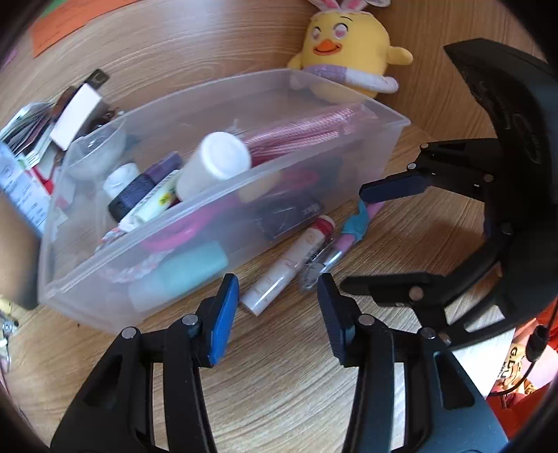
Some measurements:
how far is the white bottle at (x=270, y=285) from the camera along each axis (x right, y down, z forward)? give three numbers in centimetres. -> (-0.5, 3.6, 12.5)
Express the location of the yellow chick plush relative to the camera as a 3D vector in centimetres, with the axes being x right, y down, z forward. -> (9.3, -24.2, 20.6)
